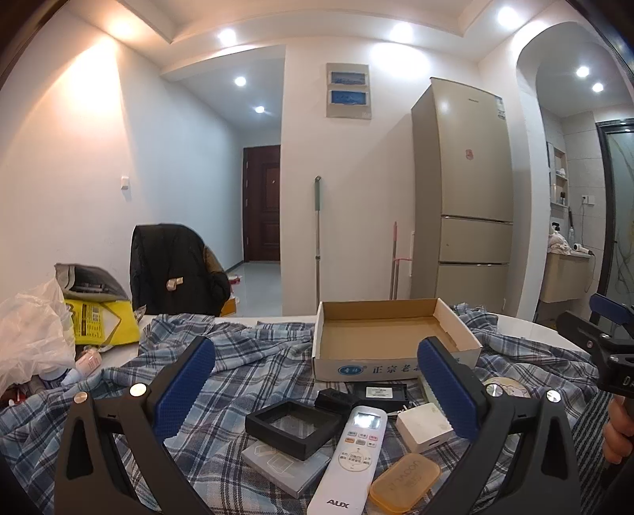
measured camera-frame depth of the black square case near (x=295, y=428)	215 mm
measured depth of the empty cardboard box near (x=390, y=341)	387 mm
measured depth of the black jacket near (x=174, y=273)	1255 mm
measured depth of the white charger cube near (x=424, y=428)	186 mm
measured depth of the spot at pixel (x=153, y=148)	1688 mm
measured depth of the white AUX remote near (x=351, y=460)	162 mm
